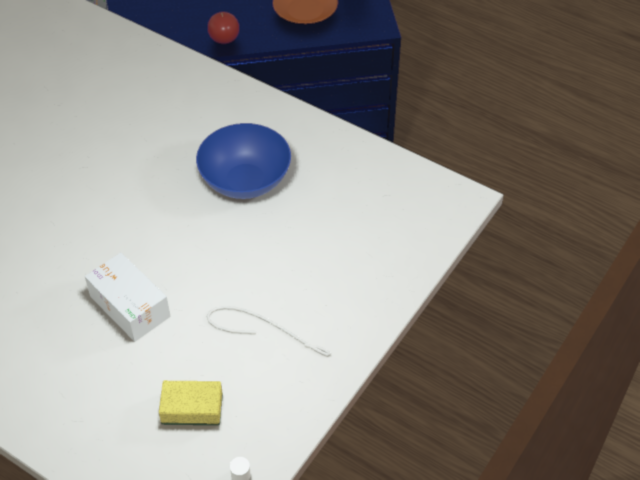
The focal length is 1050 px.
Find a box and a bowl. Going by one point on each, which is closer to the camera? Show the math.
Box: pixel (128, 296), depth ≈ 169.3 cm
Bowl: pixel (243, 160), depth ≈ 195.2 cm
Comparison: 169.3 < 195.2
Closer: box
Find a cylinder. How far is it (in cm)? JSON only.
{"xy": [240, 469], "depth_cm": 153.4}
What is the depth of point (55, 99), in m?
2.064
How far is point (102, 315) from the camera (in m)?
1.740
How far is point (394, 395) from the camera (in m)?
2.605
